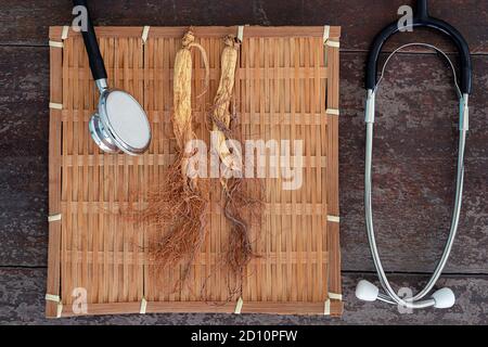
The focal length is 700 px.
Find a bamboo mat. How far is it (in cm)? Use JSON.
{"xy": [111, 180], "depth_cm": 47.0}
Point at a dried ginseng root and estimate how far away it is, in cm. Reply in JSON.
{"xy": [231, 164], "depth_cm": 46.0}
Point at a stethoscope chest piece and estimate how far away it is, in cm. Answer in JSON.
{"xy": [120, 124], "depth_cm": 45.0}
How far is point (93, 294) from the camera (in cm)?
46.9
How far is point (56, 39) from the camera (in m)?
0.475
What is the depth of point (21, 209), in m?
0.484
